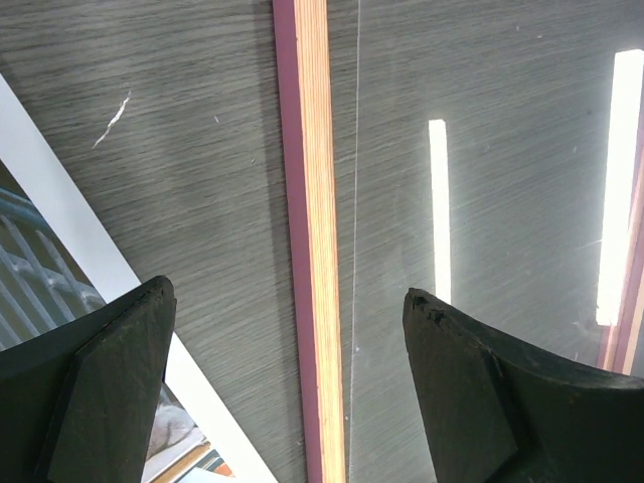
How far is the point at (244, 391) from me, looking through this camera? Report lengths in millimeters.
The range from the camera to the point at (244, 391) is 228 mm.
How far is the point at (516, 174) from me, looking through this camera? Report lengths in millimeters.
The range from the camera to the point at (516, 174) is 300 mm.
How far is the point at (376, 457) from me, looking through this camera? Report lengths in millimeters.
The range from the camera to the point at (376, 457) is 298 mm.
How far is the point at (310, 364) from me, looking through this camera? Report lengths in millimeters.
The range from the camera to the point at (310, 364) is 233 mm.
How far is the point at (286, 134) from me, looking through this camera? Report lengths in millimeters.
The range from the camera to the point at (286, 134) is 201 mm.
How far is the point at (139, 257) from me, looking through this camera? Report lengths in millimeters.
The range from the camera to the point at (139, 257) is 183 mm.
